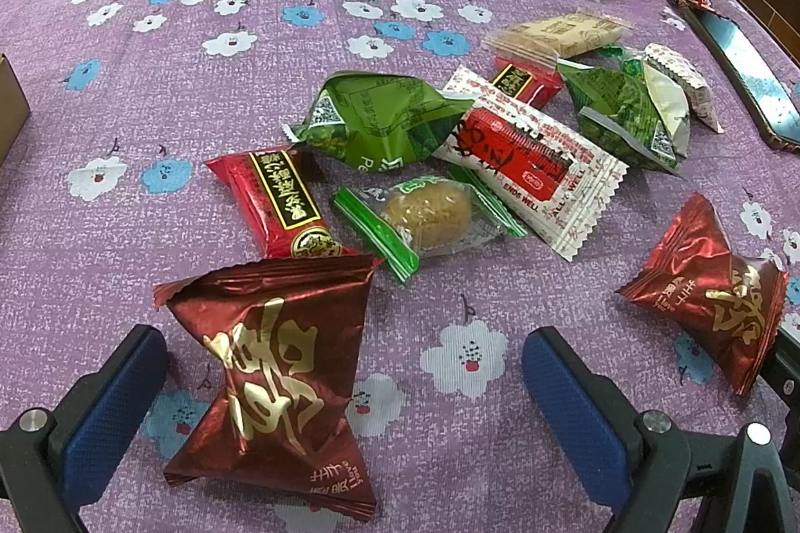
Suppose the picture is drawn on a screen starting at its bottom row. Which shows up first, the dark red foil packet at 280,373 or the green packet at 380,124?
The dark red foil packet
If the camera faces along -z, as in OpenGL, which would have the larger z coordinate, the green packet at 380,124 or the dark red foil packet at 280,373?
The dark red foil packet
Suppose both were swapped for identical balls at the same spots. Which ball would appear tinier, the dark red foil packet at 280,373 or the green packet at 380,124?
The green packet
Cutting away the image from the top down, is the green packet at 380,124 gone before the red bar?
Yes
